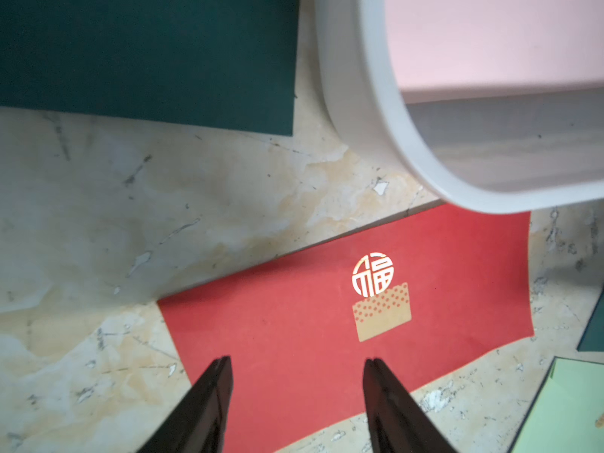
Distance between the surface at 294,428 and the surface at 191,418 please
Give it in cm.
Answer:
11.5 cm
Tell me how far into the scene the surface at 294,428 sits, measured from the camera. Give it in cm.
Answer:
15.7 cm
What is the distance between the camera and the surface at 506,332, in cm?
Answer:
18.2 cm
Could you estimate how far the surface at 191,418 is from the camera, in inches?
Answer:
2.7 in
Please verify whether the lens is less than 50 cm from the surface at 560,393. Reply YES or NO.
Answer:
YES
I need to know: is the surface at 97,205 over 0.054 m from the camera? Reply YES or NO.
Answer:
YES
